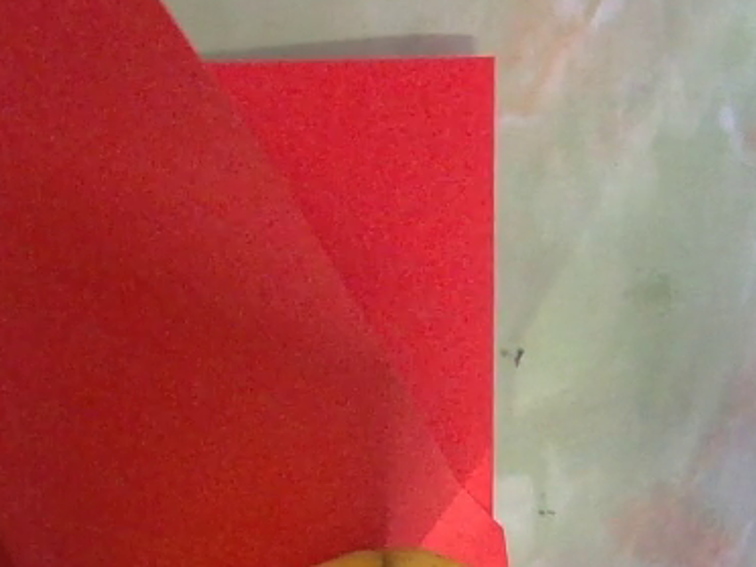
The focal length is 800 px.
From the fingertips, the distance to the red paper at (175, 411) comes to 3.6 centimeters.
